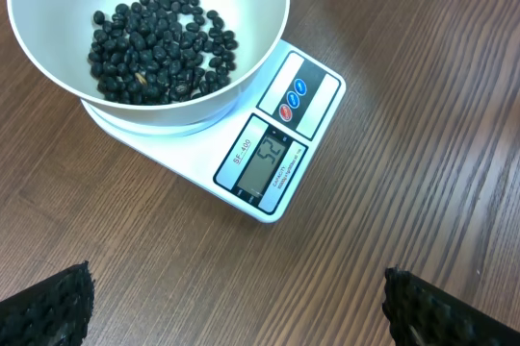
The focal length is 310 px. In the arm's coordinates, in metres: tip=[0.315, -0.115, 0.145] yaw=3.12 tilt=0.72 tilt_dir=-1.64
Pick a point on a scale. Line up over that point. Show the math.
Scale: at (241, 153)
Where the gripper would land: (234, 267)
Gap right in the image ≈ 0.003 m
Gap up in the image ≈ 0.090 m
Image right, in the arm's axes = (cos(yaw), sin(yaw)) = (cos(3.12), sin(3.12)) = (-1.000, 0.022)
Image up, in the arm's axes = (-sin(yaw), cos(yaw)) = (-0.022, -1.000)
Move = gap right × image right + gap up × image up = 0.003 × (-1.000, 0.022) + 0.090 × (-0.022, -1.000) = (-0.005, -0.090) m
Target = tip + move = (0.315, -0.115) + (-0.005, -0.090) = (0.310, -0.205) m
Length of the move = √((-0.005)² + (-0.090)²) = 0.090 m
Lined up already (within 0.02 m)? 0.090 ≥ 0.02, so no
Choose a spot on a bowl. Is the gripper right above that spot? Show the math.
Bowl: at (53, 25)
Where the gripper would land: (234, 267)
Gap right in the image ≈ -0.126 m
Gap up in the image ≈ 0.156 m
Image right, in the arm's axes = (cos(yaw), sin(yaw)) = (cos(3.12), sin(3.12)) = (-1.000, 0.022)
Image up, in the arm's axes = (-sin(yaw), cos(yaw)) = (-0.022, -1.000)
Move = gap right × image right + gap up × image up = -0.126 × (-1.000, 0.022) + 0.156 × (-0.022, -1.000) = (0.123, -0.159) m
Target = tip + move = (0.315, -0.115) + (0.123, -0.159) = (0.438, -0.274) m
Length of the move = √(0.123² + (-0.159)²) = 0.201 m
Lined up (within 0.02 m)? 0.201 ≥ 0.02, so no
